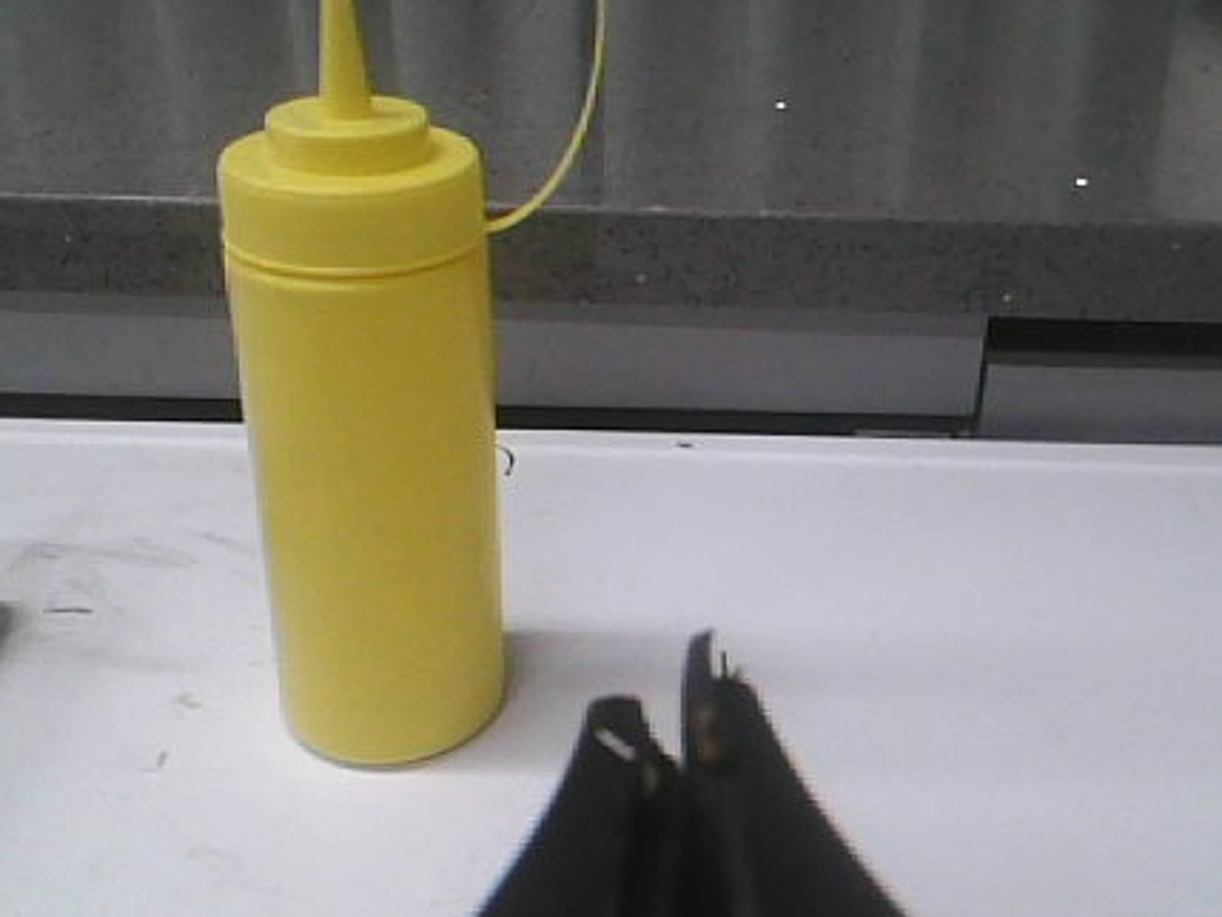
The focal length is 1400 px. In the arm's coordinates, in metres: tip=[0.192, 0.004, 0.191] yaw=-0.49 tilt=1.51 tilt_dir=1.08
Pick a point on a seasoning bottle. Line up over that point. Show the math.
Seasoning bottle: at (366, 437)
Going straight down, the gripper lands: below the picture
Error right in the picture ≈ -0.073 m
Error up in the picture ≈ 0.203 m
Picture right, in the arm's axes = (cos(yaw), sin(yaw)) = (cos(-0.49), sin(-0.49)) = (0.882, -0.471)
Picture up, in the arm's axes = (-sin(yaw), cos(yaw)) = (0.471, 0.882)
Move = error right × picture right + error up × picture up = -0.073 × (0.882, -0.471) + 0.203 × (0.471, 0.882) = (0.031, 0.213) m
Target = tip + move = (0.192, 0.004) + (0.031, 0.213) = (0.223, 0.217) m
Length of the move = √(0.031² + 0.213²) = 0.215 m
Lined up before the move (within 0.02 m)? 0.215 ≥ 0.02, so no
